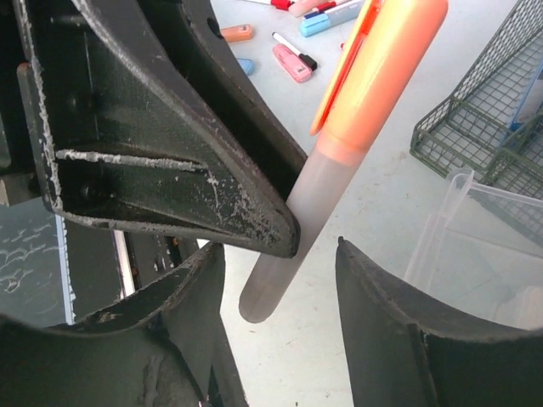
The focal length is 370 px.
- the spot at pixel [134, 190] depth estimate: 12.6 cm
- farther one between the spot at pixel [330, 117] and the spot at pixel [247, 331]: The spot at pixel [247, 331]
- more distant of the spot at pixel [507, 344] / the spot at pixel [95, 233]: The spot at pixel [95, 233]
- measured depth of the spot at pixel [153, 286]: 9.4 cm
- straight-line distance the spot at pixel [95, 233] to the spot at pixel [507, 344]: 48.0 cm
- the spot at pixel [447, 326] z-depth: 6.5 cm
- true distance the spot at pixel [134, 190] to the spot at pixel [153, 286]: 4.4 cm
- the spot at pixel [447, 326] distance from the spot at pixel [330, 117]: 5.8 cm
